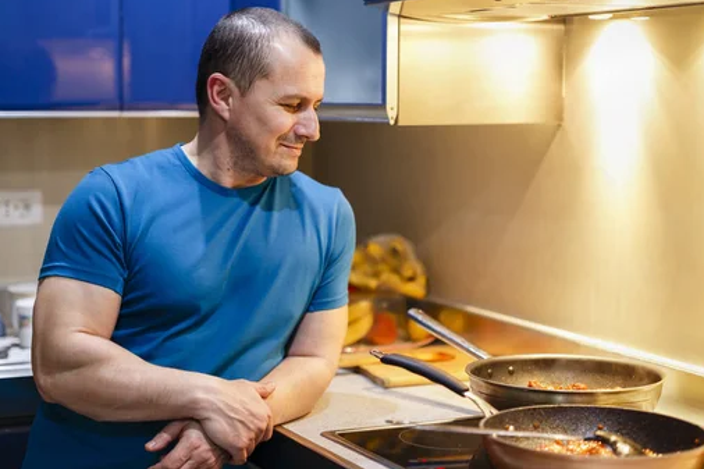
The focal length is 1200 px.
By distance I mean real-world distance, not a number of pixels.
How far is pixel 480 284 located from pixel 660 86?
0.70 meters

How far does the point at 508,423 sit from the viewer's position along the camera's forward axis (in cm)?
168

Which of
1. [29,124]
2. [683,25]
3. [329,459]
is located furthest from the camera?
[29,124]

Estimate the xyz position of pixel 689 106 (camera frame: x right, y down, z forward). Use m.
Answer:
(0.58, -0.22, 2.07)

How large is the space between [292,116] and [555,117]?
70 centimetres

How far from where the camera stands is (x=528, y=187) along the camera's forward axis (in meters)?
2.50

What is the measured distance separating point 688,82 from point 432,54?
0.46 m

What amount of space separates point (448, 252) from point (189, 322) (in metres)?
1.00

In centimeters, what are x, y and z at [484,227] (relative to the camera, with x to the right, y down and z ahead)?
(29, -2, 265)

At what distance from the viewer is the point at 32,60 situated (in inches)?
101

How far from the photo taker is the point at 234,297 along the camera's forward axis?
1948mm

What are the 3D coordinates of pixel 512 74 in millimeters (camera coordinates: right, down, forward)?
(313, -311, 2345)

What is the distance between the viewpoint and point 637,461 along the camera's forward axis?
1449 millimetres

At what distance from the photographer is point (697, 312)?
6.83 feet

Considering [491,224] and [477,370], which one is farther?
[491,224]

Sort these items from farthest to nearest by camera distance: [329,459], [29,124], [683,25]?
[29,124] > [683,25] > [329,459]

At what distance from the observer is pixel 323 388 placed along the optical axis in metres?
2.02

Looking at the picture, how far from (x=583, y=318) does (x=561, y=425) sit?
0.69 metres

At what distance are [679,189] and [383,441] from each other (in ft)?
2.30

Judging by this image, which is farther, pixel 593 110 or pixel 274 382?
pixel 593 110

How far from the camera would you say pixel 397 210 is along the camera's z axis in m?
2.99

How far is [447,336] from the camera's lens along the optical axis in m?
2.17

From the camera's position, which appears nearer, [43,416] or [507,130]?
[43,416]
